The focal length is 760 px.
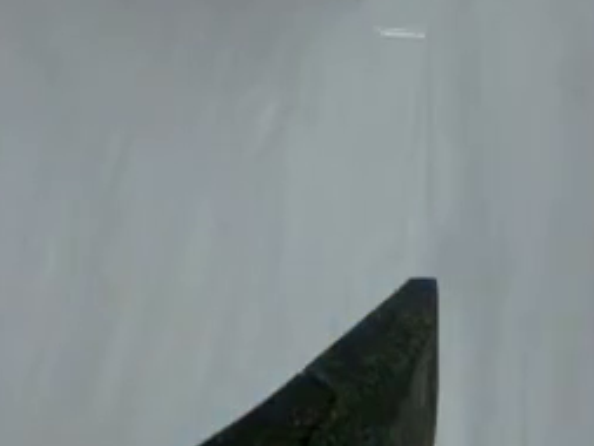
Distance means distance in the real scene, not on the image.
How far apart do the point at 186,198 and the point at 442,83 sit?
116 millimetres

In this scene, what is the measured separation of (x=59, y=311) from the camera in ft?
0.897

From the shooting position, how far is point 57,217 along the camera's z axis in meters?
0.289

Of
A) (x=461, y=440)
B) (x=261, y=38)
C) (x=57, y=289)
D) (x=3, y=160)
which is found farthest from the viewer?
(x=261, y=38)

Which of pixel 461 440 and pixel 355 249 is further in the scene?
pixel 355 249

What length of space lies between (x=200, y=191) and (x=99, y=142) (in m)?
0.043

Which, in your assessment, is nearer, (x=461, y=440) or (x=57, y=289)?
(x=461, y=440)

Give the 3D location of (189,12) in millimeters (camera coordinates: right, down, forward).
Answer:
(-44, -89, 333)

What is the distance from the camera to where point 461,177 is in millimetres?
298

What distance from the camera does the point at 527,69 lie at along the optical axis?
12.74 inches

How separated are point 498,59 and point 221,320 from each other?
16.3 centimetres

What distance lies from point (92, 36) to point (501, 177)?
0.175 metres

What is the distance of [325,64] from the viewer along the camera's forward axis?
1.058 ft

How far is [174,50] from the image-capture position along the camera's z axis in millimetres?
324

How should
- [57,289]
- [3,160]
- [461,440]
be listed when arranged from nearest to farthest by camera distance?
[461,440]
[57,289]
[3,160]

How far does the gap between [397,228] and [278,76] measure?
0.083 m

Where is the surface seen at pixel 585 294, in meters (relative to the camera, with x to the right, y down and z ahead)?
(0.108, 0.027, 0.275)

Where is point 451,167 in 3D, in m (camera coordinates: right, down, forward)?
(0.062, -0.022, 0.300)

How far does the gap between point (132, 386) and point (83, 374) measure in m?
0.016

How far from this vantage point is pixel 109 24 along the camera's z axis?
0.329 m

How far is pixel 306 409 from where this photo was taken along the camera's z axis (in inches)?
2.76

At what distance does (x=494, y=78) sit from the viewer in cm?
32.1

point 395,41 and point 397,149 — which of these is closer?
point 397,149
